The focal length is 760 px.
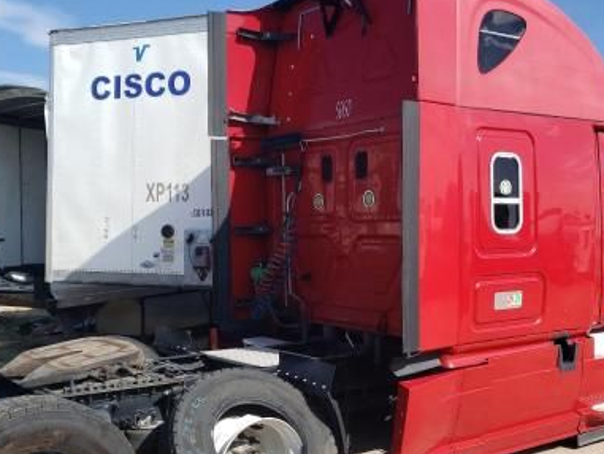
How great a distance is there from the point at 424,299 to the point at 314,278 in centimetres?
135

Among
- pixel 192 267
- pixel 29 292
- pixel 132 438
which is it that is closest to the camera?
pixel 132 438

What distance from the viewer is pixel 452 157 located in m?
4.87

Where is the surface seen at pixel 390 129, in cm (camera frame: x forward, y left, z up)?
(516, -60, 66)

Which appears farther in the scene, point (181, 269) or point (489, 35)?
point (181, 269)

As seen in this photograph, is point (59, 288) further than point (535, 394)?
Yes

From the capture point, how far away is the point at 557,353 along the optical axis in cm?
548

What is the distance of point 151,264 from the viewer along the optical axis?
21.2 feet

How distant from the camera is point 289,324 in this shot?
6127 millimetres

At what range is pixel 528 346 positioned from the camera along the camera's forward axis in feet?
17.5

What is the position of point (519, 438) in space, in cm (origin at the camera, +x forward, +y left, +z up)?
(535, -156, -152)

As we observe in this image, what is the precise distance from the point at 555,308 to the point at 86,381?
3296 millimetres

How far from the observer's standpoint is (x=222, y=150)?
20.1 ft

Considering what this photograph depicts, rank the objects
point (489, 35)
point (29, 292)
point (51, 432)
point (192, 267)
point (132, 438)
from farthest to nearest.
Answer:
point (29, 292)
point (192, 267)
point (489, 35)
point (132, 438)
point (51, 432)

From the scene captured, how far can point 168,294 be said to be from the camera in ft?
24.3

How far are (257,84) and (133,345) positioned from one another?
2.41 m

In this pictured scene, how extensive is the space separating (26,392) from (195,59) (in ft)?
9.57

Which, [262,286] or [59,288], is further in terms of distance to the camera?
[59,288]

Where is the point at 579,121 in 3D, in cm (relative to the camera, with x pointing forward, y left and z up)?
(569, -208, 79)

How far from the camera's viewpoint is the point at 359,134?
5.42 meters

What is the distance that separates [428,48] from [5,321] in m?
8.70

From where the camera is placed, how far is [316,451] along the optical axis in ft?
14.5

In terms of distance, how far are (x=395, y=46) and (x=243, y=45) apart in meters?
1.53
